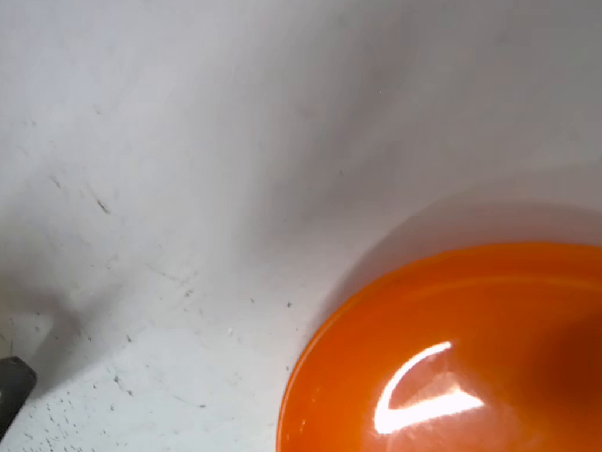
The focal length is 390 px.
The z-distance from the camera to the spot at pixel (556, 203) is 0.10 m.
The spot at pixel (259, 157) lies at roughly 0.14 m from the camera.
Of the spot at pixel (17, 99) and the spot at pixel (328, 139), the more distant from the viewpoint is the spot at pixel (17, 99).
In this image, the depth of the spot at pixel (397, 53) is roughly 0.12 m.
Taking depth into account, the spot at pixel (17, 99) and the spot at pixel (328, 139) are 0.16 m apart.
